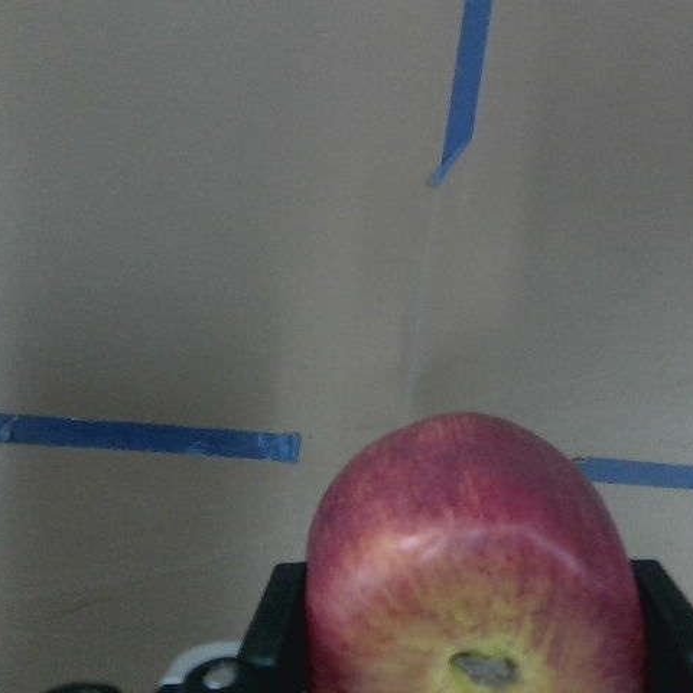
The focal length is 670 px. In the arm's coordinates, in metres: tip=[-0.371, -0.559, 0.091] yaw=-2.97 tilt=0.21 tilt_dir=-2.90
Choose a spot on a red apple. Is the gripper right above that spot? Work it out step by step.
Red apple: at (471, 571)
Spot straight below the gripper: (396, 479)
Error right in the picture ≈ -0.004 m
Error up in the picture ≈ 0.016 m, after correcting for the viewing angle (in raw pixels, the point is below the landing spot)
Picture right, in the arm's axes = (cos(yaw), sin(yaw)) = (cos(-2.97), sin(-2.97)) = (-0.985, -0.171)
Picture up, in the arm's axes = (-sin(yaw), cos(yaw)) = (0.171, -0.985)
Move = error right × picture right + error up × picture up = -0.004 × (-0.985, -0.171) + 0.016 × (0.171, -0.985) = (0.007, -0.015) m
Goal = tip + move = (-0.371, -0.559) + (0.007, -0.015) = (-0.364, -0.574) m
Length of the move = √(0.007² + (-0.015)²) = 0.017 m
Lined up (within 0.02 m)? 0.017 < 0.02, so yes
